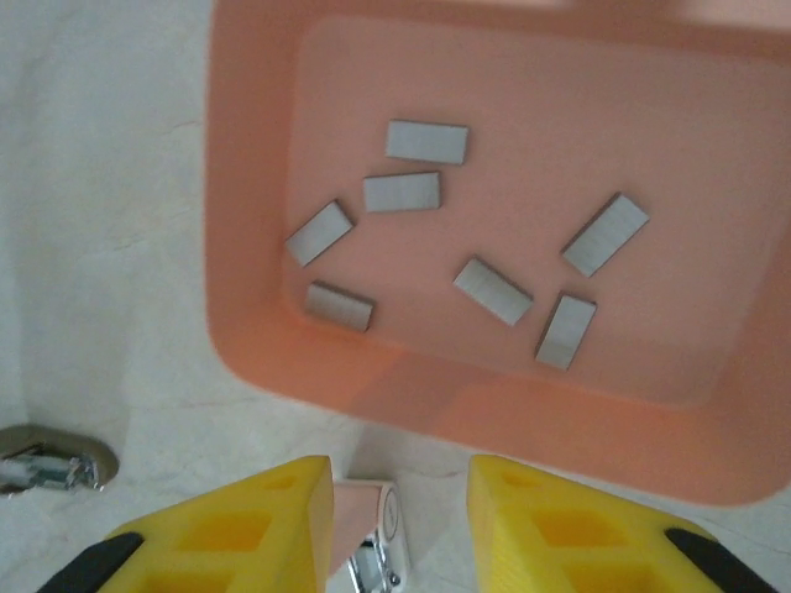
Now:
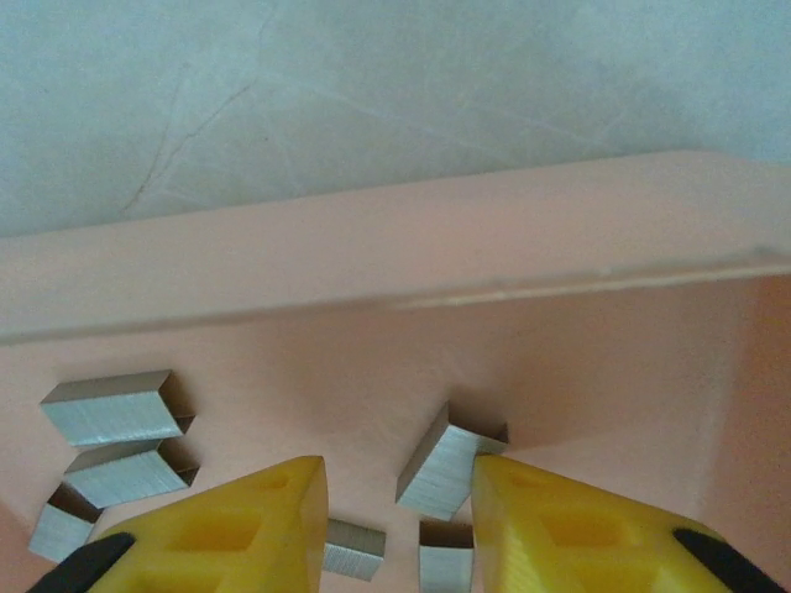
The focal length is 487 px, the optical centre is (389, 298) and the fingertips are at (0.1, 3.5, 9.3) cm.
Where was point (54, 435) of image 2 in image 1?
[382, 146]
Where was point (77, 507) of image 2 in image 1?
[346, 213]
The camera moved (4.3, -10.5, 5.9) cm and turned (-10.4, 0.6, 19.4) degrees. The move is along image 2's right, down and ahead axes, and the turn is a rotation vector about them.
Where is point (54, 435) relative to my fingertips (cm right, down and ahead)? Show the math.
Same point in image 1: (382, 146)
Lens distortion: small
With the camera's turn undone = (382, 146) rotated by (10.4, -0.6, -19.4) degrees = (307, 57)
Disparity in y = 57 - 435 = -378 px
Pixels from centre = 57 - 298 = -241 px
Depth = (focal length · move down - pixels from centre · move ahead) / disparity = (487 · (-10.5) - (-241) · 5.9) / (-378) = (-5113.5 - (-1421.9)) / (-378) = -3691.6 / (-378) = 9.8 cm
Right of the camera = (x - centre x) · depth / focal length = (54 - 389) · 9.8 / 487 = -6.7 cm
Down from the camera = (y - centre y) · depth / focal length = (435 - 298) · 9.8 / 487 = 2.8 cm
Offset = (right, down, depth) - fingertips = (-6.7, 2.8, 9.8) - (0.1, 3.5, 9.3) = (-6.8, -0.7, 0.5) cm
Would closing now pinch that exact spot? no
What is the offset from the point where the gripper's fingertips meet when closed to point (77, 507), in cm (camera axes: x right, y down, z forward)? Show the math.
Same point in image 1: (346, 213)
Lens distortion: small
With the camera's turn undone = (346, 213) rotated by (10.4, -0.6, -19.4) degrees = (296, 141)
Disparity in y = 141 - 507 = -366 px
Pixels from centre = 141 - 298 = -157 px
Depth = (focal length · move down - pixels from centre · move ahead) / disparity = (487 · (-10.5) - (-157) · 5.9) / (-366) = (-5113.5 - (-926.3)) / (-366) = -4187.2 / (-366) = 11.4 cm
Right of the camera = (x - centre x) · depth / focal length = (77 - 389) · 11.4 / 487 = -7.3 cm
Down from the camera = (y - centre y) · depth / focal length = (507 - 298) · 11.4 / 487 = 4.9 cm
Offset = (right, down, depth) - fingertips = (-7.3, 4.9, 11.4) - (0.1, 3.5, 9.3) = (-7.4, 1.4, 2.1) cm
Would closing now pinch that exact spot? no
